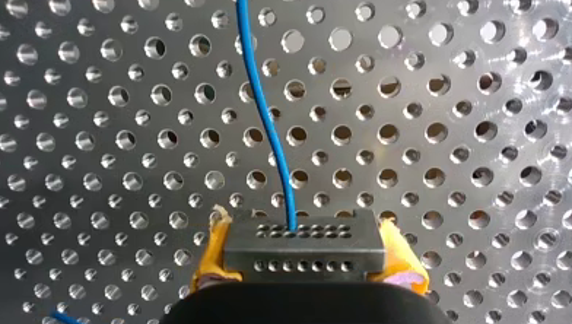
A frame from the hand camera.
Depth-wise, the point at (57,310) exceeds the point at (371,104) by 4.9 centimeters.
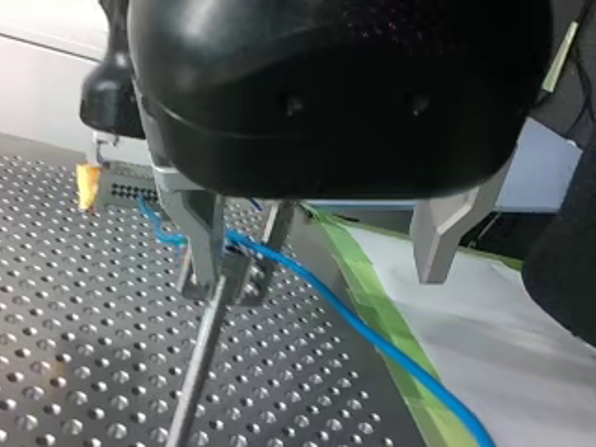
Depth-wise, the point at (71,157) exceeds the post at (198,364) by 38.0 centimeters.
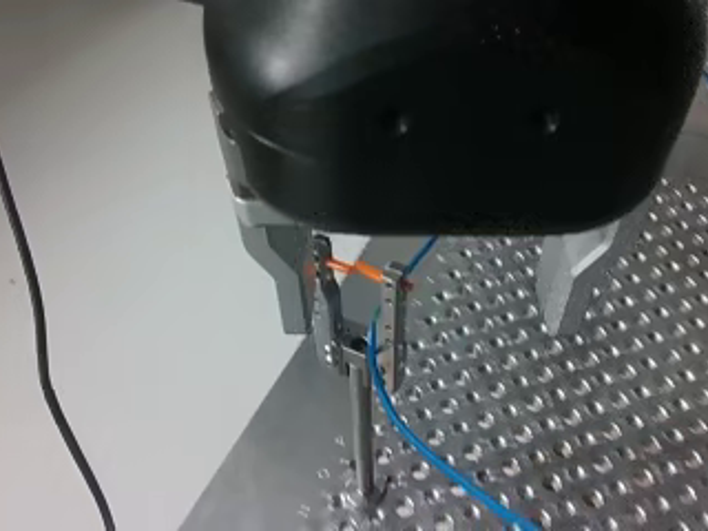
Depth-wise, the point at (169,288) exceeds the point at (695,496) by 11.6 centimeters.
